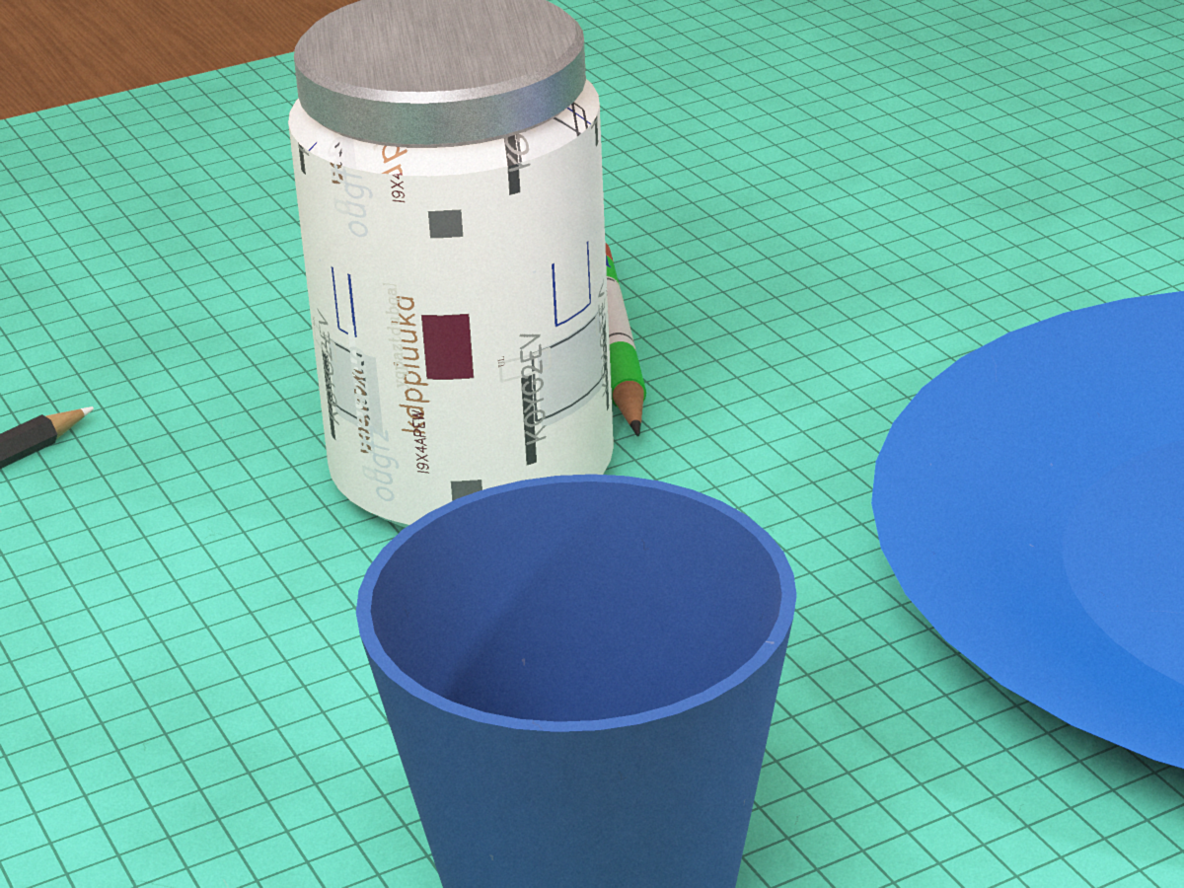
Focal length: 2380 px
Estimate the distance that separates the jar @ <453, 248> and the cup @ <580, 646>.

about 11.7 centimetres

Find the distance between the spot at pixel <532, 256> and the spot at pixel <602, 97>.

about 30.4 centimetres

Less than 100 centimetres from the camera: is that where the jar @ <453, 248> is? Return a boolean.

true

